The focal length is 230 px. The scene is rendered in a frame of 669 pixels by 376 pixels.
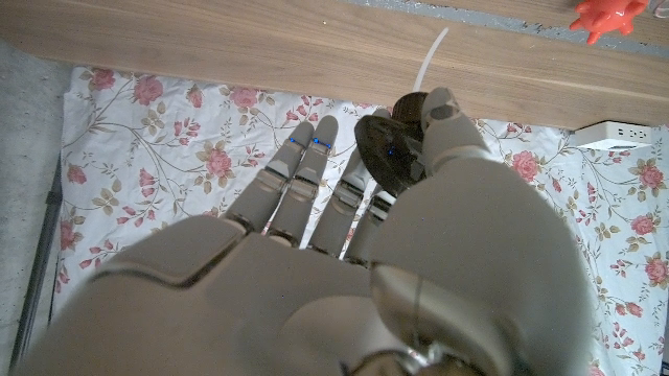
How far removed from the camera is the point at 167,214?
0.514 meters

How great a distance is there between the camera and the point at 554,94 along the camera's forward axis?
48.7 cm

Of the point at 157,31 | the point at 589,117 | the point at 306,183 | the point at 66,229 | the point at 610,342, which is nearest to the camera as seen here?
the point at 306,183

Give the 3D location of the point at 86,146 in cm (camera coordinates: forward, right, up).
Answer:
(48.3, -52.6, 9.6)

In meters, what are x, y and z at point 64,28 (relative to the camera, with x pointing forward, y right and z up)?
(0.388, -0.457, 0.258)

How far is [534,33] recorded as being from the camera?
341 mm

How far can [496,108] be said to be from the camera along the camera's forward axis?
1.826 feet

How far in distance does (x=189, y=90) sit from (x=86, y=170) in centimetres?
25.8

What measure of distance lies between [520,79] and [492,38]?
0.484 ft

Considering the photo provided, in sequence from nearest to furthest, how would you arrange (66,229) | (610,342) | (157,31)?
(157,31) → (66,229) → (610,342)

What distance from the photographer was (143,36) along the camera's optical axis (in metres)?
0.392

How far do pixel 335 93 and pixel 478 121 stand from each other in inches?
15.32

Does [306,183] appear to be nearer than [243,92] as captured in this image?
Yes

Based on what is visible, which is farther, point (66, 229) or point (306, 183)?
point (66, 229)

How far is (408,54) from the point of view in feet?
1.311

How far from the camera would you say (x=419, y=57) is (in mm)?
406

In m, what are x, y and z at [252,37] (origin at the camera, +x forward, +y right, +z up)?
(0.380, -0.141, 0.241)

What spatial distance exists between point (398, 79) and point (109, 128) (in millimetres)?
619

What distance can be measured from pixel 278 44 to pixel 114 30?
0.272 m

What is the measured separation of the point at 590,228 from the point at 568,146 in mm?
223

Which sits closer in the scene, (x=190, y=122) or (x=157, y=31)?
(x=157, y=31)

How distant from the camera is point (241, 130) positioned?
54.5 centimetres

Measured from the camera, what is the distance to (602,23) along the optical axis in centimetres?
26.1
